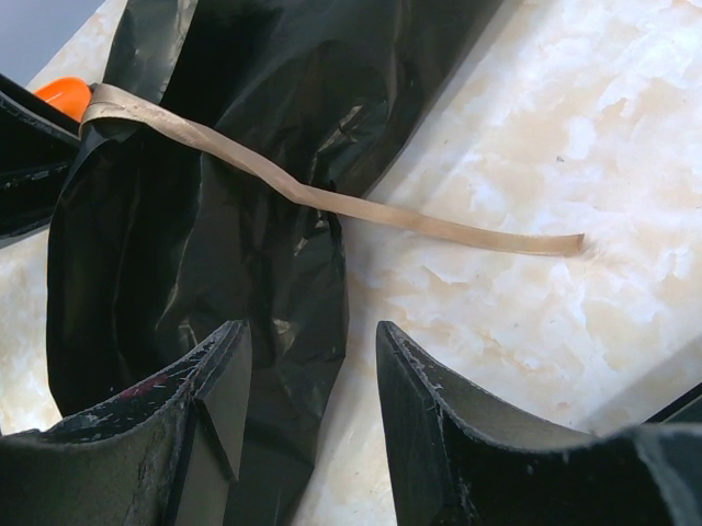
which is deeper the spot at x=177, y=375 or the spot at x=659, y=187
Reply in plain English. Probably the spot at x=659, y=187.
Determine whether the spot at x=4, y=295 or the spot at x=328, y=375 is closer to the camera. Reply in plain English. The spot at x=328, y=375, I think.
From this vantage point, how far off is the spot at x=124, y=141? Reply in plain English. Somewhere near 8.0 in.
